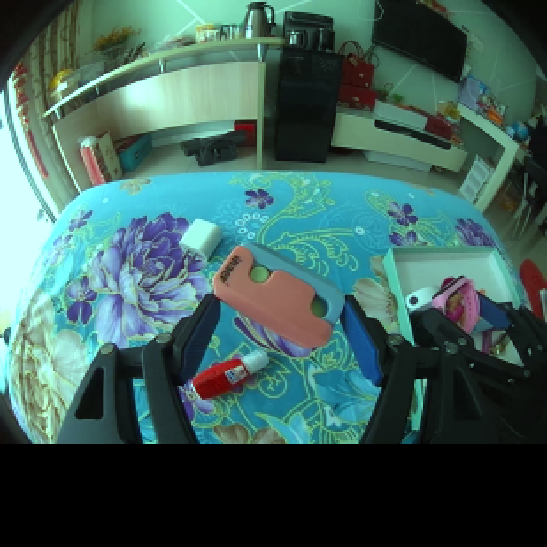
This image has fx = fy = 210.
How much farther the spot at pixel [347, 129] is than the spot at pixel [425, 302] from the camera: 922 millimeters.
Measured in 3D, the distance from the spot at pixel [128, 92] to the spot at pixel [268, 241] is 1490 millimeters.
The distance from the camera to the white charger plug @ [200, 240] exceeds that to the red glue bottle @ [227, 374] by 88 millimeters.
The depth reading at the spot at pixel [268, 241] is 270 millimeters.
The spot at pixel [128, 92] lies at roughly 846 millimeters from the camera.
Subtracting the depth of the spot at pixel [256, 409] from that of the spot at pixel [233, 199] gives 168 millimeters.
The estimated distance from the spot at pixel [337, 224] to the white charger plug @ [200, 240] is 188 millimeters.
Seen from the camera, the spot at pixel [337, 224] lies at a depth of 292 millimeters.
